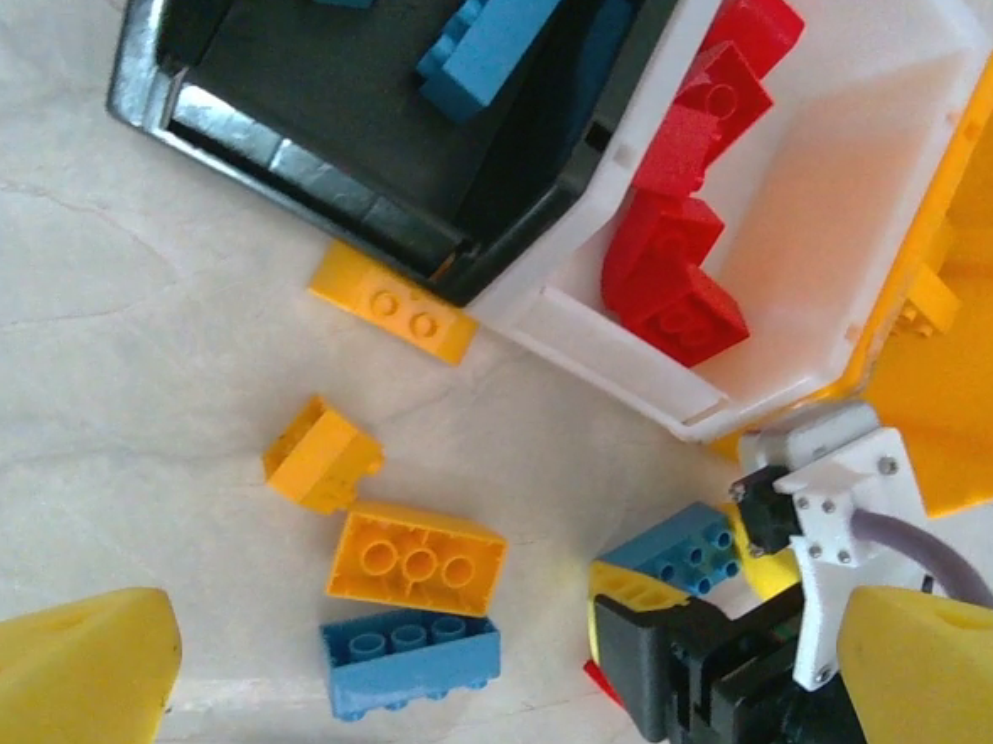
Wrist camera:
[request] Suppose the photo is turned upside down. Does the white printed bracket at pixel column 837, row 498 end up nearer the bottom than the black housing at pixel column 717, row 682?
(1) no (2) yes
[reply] (2) yes
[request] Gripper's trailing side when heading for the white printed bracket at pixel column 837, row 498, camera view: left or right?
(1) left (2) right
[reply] (1) left
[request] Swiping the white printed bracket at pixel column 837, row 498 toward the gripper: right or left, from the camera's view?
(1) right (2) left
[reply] (2) left
